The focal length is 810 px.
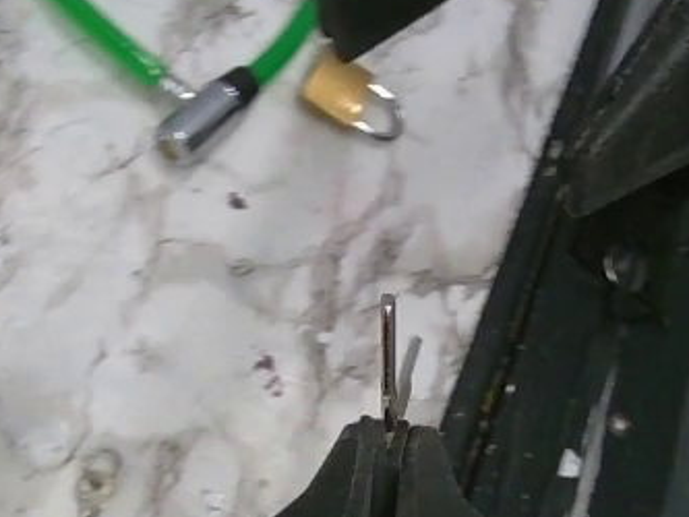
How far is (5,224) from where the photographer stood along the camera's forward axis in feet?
1.15

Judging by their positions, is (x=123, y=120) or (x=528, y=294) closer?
(x=123, y=120)

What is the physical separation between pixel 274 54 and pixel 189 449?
0.20 metres

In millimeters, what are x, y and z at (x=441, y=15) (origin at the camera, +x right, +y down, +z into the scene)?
(59, -144, 495)

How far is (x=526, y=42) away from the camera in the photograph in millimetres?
520

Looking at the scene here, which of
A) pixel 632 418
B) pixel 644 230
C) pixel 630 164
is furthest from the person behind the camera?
pixel 644 230

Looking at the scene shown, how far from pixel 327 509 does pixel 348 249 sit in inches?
12.51

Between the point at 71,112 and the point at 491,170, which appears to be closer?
the point at 71,112

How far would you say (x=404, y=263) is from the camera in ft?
1.40

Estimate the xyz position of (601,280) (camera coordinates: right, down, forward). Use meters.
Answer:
(0.156, 0.013, 0.482)

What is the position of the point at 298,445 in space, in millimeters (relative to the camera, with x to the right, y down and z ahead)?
(-21, 86, 370)

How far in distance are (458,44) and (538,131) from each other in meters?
0.07

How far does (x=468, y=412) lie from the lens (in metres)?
0.41

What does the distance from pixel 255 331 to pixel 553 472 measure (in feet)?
0.59

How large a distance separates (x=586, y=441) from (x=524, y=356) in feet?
0.20

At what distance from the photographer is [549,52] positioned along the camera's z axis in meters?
0.53

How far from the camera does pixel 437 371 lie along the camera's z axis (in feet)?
1.36

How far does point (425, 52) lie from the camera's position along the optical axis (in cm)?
48.0

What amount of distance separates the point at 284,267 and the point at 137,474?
11.8cm

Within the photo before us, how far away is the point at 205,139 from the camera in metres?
0.38

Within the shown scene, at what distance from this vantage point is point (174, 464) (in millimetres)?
345

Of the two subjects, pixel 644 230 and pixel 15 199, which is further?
pixel 644 230

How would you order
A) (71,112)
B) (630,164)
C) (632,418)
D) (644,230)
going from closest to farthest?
(630,164) → (71,112) → (632,418) → (644,230)
